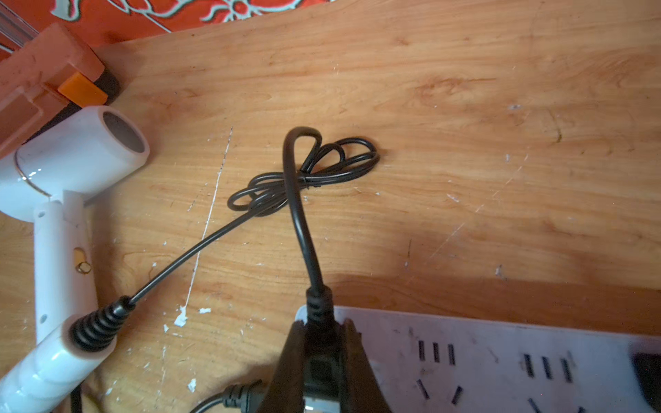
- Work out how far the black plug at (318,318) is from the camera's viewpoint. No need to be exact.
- About 9 centimeters.
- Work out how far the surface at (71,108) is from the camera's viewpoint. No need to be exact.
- About 32 centimeters.
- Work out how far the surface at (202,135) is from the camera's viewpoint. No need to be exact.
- About 26 centimeters.
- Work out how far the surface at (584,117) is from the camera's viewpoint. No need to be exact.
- About 16 centimeters.
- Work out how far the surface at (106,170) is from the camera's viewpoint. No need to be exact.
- About 23 centimeters.
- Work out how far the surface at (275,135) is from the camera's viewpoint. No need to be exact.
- About 23 centimeters.
